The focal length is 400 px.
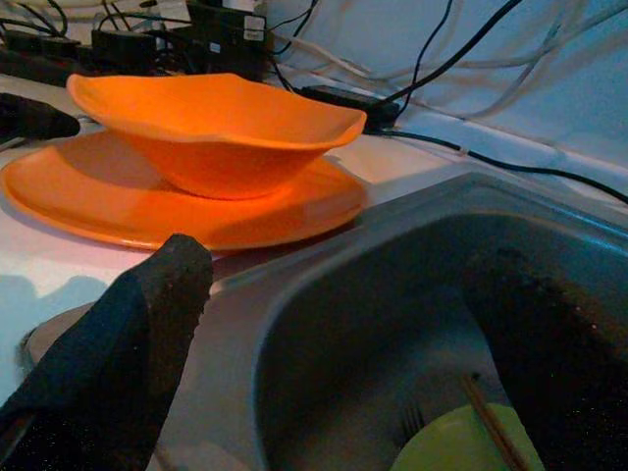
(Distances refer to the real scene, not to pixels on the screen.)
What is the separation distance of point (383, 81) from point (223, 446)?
20.25 inches

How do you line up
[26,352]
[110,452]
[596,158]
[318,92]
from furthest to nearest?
[318,92], [596,158], [26,352], [110,452]

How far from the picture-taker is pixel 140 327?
6.5 centimetres

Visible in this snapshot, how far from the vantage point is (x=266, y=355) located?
0.164m

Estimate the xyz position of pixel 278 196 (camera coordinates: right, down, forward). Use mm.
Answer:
(-23, -25, 283)

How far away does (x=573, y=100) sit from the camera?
392 mm

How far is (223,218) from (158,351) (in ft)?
0.587

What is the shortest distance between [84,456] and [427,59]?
0.520m

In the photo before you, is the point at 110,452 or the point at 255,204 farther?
the point at 255,204

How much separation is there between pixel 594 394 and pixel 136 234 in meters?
0.199

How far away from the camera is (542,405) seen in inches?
2.94

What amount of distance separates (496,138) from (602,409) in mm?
443

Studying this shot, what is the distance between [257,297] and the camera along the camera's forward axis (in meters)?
0.184

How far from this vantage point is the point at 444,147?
46.4 cm

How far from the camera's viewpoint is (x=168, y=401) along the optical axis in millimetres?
77

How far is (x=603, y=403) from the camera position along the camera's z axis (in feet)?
0.201

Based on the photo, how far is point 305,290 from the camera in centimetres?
20.5

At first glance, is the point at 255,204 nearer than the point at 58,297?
No

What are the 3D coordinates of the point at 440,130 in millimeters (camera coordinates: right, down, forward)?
(164, -128, 493)

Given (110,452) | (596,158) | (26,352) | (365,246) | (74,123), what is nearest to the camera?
(110,452)

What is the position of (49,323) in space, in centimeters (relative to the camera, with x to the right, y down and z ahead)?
(-10.0, 3.5, 15.1)

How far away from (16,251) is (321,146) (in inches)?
6.43

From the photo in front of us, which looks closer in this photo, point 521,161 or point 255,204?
point 255,204
